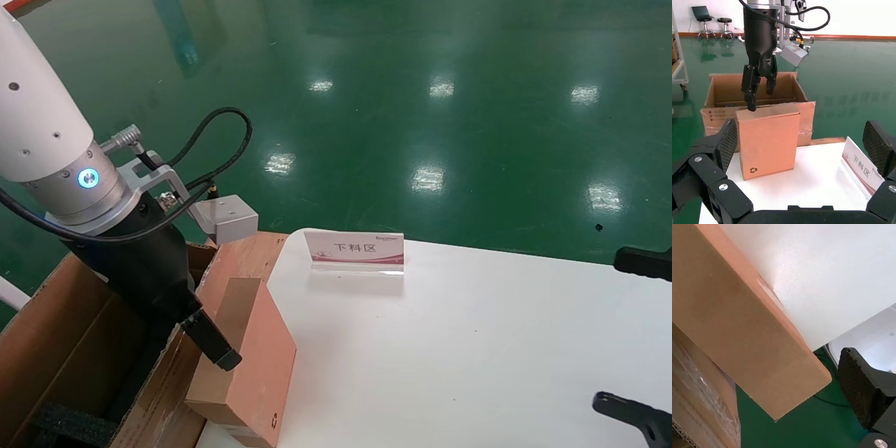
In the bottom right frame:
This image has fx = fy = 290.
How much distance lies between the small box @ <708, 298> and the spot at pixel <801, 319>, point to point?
roughly 291 millimetres

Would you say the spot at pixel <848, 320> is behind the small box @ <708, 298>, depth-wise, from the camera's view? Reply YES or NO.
YES

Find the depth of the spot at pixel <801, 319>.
Approximately 451 millimetres.

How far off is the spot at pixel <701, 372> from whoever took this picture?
About 378 millimetres from the camera.

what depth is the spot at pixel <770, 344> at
About 188 millimetres.

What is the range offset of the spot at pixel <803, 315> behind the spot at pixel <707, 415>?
Estimated 116 millimetres.

